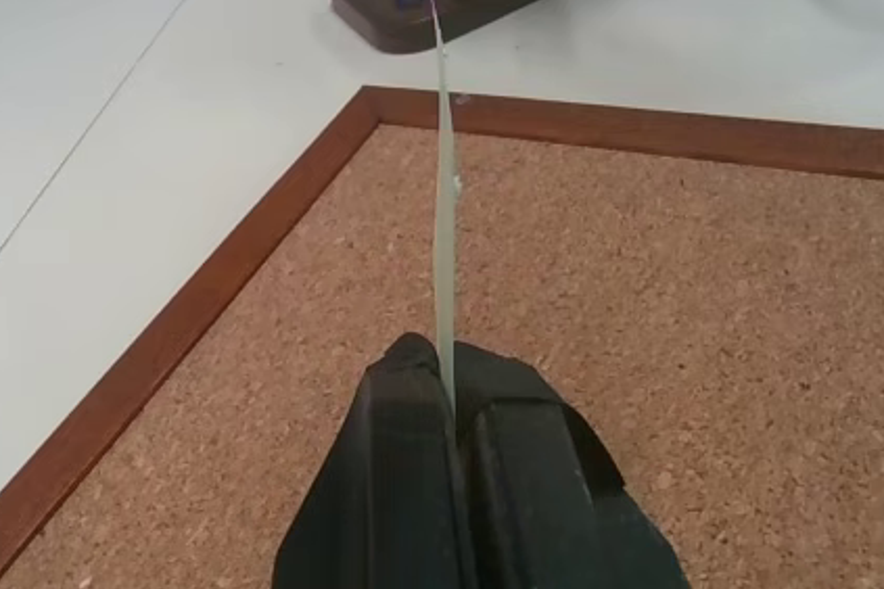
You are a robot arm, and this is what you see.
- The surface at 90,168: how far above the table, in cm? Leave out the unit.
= 0.0
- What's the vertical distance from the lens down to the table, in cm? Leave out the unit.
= 15.7
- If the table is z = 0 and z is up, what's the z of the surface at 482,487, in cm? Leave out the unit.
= 9.7
